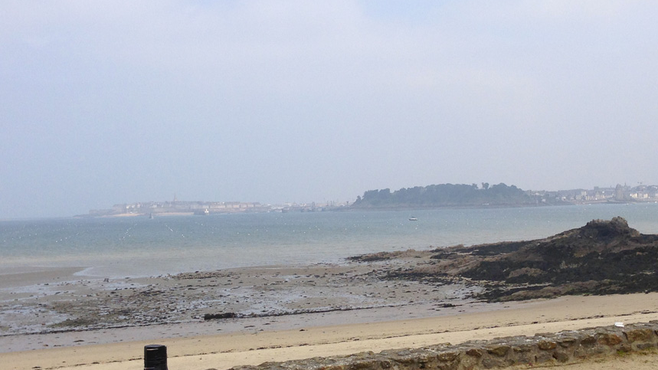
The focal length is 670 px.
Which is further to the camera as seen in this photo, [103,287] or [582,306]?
[103,287]

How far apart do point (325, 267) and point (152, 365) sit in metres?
31.6

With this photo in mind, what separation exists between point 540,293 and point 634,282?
11.1ft

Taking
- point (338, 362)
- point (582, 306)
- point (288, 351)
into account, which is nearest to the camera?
point (338, 362)

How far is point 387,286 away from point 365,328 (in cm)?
1064

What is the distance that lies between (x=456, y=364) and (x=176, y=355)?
716cm

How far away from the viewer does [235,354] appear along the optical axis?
1271 centimetres

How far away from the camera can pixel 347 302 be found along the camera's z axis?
940 inches

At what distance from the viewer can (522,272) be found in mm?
28065

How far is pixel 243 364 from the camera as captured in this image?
35.9 ft

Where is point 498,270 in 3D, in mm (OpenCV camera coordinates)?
(7563, 3814, 29746)

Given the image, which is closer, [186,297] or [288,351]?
[288,351]

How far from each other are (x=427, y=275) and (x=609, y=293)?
33.7ft

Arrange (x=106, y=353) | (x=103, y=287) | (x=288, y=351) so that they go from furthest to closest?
(x=103, y=287) > (x=106, y=353) > (x=288, y=351)

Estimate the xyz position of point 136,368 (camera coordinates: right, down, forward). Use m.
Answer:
(-3.27, 3.12, 11.23)

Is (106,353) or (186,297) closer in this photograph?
(106,353)

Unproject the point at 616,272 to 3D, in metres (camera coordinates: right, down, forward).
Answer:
(11.10, 3.39, 25.75)

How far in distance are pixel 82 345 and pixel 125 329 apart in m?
2.53

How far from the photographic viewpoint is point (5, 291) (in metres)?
30.1

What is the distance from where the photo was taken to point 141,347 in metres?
15.9

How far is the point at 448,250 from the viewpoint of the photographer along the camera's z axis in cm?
4471

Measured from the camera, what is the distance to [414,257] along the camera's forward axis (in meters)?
41.9

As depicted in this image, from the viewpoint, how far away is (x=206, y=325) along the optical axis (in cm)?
1986
